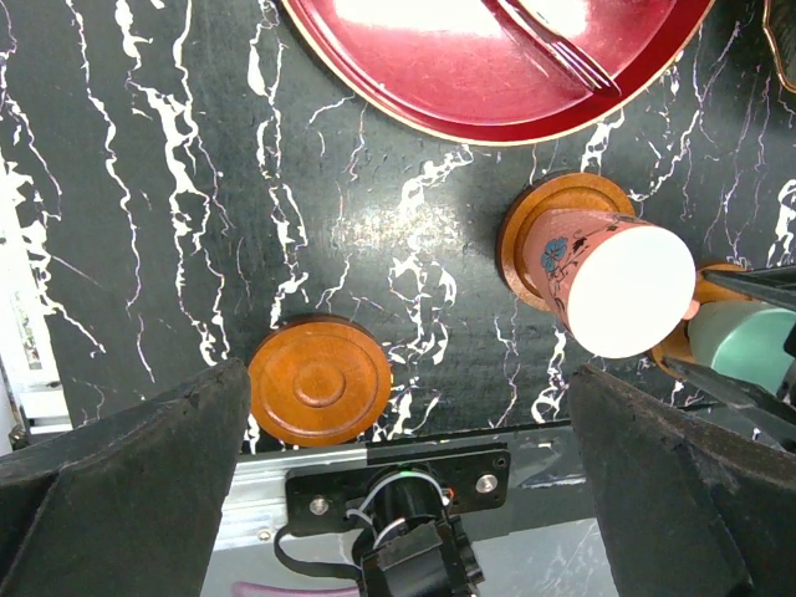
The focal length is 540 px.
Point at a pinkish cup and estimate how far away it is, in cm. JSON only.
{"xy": [610, 264], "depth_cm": 29.9}
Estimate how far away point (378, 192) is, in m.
0.37
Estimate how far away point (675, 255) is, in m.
0.30
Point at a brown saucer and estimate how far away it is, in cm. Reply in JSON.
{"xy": [321, 373], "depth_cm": 40.6}
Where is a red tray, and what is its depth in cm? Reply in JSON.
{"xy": [427, 56], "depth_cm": 33.8}
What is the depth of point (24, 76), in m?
0.30
